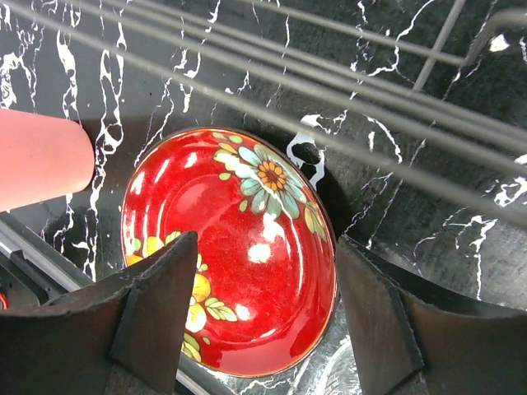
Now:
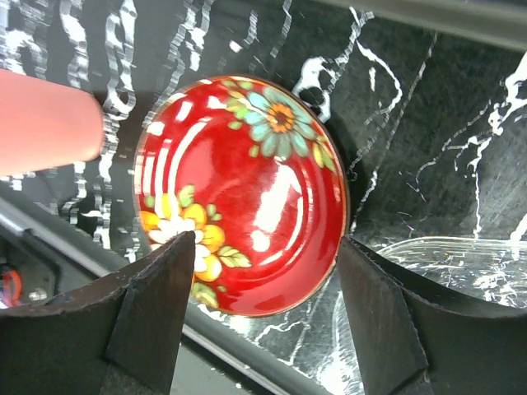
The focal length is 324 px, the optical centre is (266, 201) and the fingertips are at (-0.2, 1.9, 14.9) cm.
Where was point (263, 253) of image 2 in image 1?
[250, 310]
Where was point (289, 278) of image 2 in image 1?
[276, 340]
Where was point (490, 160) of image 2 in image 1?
[494, 242]
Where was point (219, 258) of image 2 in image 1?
[205, 309]
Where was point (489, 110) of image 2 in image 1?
[496, 189]
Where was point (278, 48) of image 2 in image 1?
[273, 99]
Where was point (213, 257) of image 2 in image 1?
[199, 307]
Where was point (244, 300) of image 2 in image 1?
[228, 357]
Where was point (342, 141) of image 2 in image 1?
[337, 203]
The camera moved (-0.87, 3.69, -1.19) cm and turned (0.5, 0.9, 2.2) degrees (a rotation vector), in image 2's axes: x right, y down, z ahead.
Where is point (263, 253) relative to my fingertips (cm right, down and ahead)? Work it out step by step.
In image 1: (250, 310)
Lens distortion: small
Corrected for the turn = (250, 310) rotated by (-0.5, -0.9, -2.2) degrees = (249, 314)
Shift in y = 314 − 253 = 61 px
Pixels from centre = 314 − 201 = 113 px
Depth = (focal length × move down − pixels from centre × move ahead) ÷ shift = (324 × 3.69 − 113 × (-1.19)) ÷ 61 = (1195.56 − (-134.47)) ÷ 61 = 1330.03 ÷ 61 = 21.8 cm
Right of the camera = (x − centre x) × depth ÷ focal length = (263 − 266) × 21.8 ÷ 324 = -0.2 cm
Down from the camera = (y − centre y) × depth ÷ focal length = (253 − 201) × 21.8 ÷ 324 = 3.5 cm
From the fingertips = (right, down, depth) − fingertips = (-0.2, 3.5, 21.8) − (-0.2, 1.9, 14.9) = (0.0, 1.6, 6.9) cm
Between the fingers? no
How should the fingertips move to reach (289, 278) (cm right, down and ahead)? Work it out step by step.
In image 1: (276, 340)
Lens distortion: small
Corrected for the turn = (276, 340) rotated by (-0.5, -0.9, -2.2) degrees = (276, 343)
Shift in y = 343 − 278 = 65 px
Pixels from centre = 343 − 201 = 142 px
Depth = (focal length × move down − pixels from centre × move ahead) ÷ shift = (324 × 3.69 − 142 × (-1.19)) ÷ 65 = (1195.56 − (-168.98)) ÷ 65 = 1364.54 ÷ 65 = 21.0 cm
Right of the camera = (x − centre x) × depth ÷ focal length = (289 − 266) × 21.0 ÷ 324 = 1.5 cm
Down from the camera = (y − centre y) × depth ÷ focal length = (278 − 201) × 21.0 ÷ 324 = 5.0 cm
From the fingertips = (right, down, depth) − fingertips = (1.5, 5.0, 21.0) − (-0.2, 1.9, 14.9) = (1.7, 3.1, 6.1) cm
Between the fingers? no
